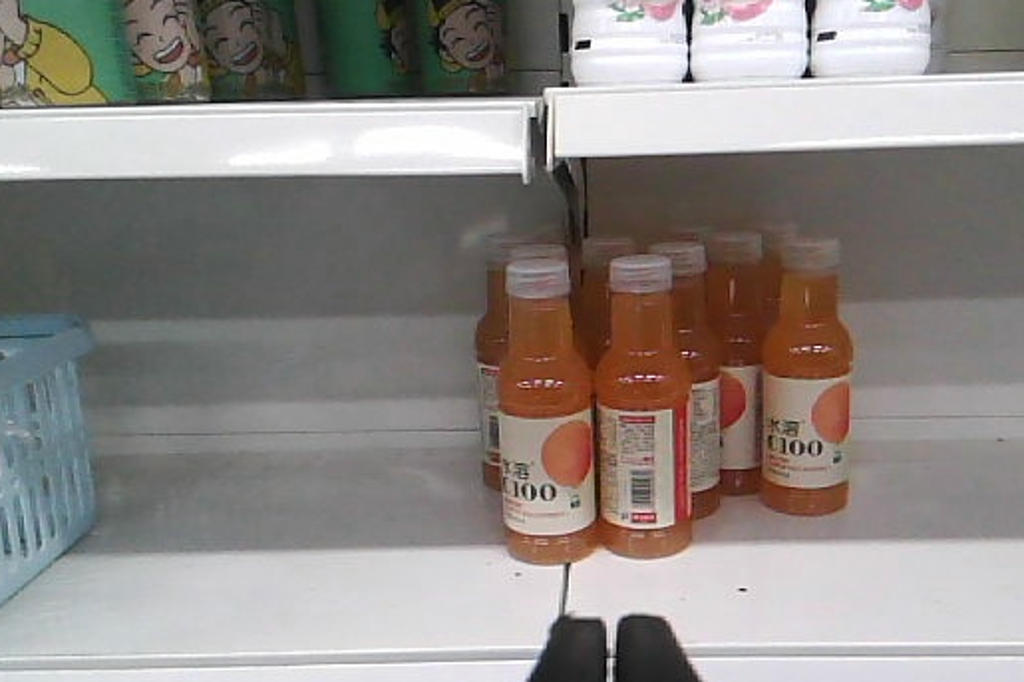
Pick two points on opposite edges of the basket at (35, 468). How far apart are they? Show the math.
Physical size: about 18.7 cm
Edges: (35, 317), (35, 575)
Size in pixels = 575 - 317 = 258 px
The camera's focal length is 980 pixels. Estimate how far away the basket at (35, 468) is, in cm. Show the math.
Depth = focal length * physical size / size in pixels = 980 * 18.7 / 258 = 71.0 cm
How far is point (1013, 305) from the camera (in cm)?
82.9
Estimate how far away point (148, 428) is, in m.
0.88
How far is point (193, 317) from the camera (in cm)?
85.2
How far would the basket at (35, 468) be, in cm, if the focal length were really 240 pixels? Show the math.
Depth = focal length * physical size / size in pixels = 240 * 18.7 / 258 = 17.4 cm
